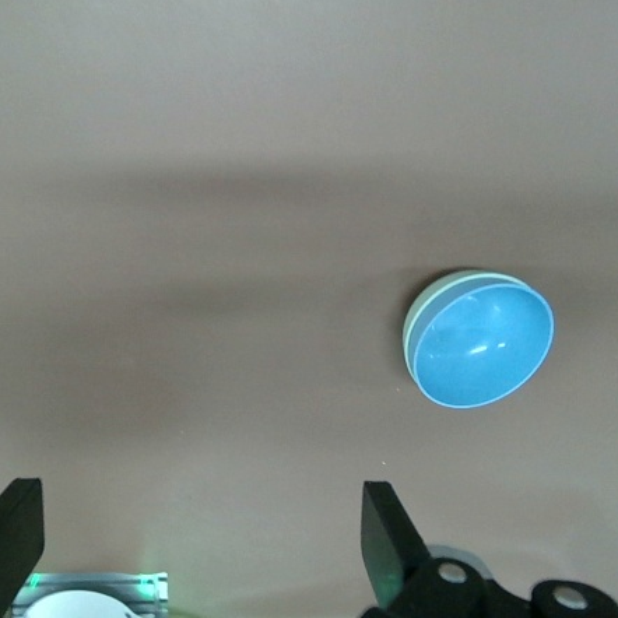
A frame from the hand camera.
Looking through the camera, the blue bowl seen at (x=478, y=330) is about five hundred forty-six millimetres away.
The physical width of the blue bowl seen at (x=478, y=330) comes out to one hundred thirty-four millimetres.
